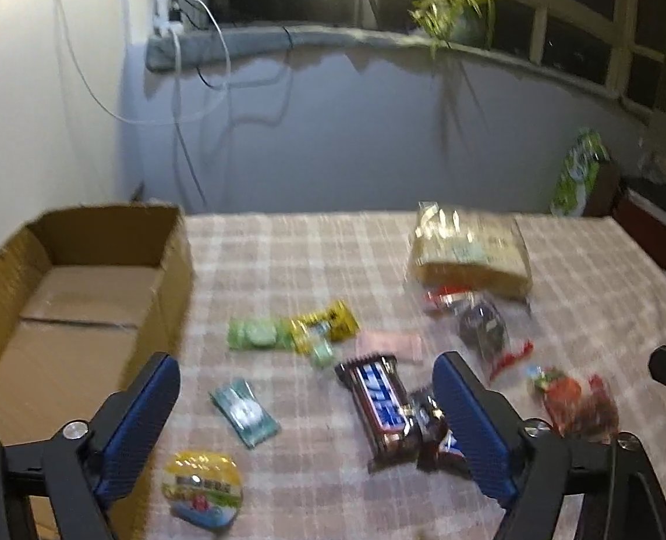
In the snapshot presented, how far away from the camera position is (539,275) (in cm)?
33.6

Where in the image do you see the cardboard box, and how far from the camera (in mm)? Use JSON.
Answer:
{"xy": [40, 336], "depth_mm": 213}

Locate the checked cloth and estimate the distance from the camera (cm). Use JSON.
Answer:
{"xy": [313, 511], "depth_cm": 15.7}

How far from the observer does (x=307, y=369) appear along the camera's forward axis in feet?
0.769

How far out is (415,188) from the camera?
0.861 meters

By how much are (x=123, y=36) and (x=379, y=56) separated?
0.530m

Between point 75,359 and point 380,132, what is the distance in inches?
28.65

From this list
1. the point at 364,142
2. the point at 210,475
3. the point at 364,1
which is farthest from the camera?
the point at 364,1

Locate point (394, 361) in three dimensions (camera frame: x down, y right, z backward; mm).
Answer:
(63, 43, -239)

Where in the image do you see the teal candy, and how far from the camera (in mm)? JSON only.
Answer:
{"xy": [245, 410], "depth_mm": 199}

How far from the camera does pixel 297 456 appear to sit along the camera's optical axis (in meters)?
0.183

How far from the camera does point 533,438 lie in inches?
2.70

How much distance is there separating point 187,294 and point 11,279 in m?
0.168

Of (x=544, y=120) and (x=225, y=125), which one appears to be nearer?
(x=225, y=125)

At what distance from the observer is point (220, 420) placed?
195mm

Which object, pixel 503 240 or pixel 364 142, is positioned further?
pixel 364 142

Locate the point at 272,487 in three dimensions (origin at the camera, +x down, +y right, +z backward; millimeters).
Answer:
(118, -30, -165)

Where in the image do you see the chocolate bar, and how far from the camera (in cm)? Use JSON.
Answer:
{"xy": [381, 412], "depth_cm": 18.9}

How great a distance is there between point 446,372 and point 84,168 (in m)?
0.573

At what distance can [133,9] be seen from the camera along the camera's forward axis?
50.3cm

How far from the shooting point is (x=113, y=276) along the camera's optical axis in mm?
279
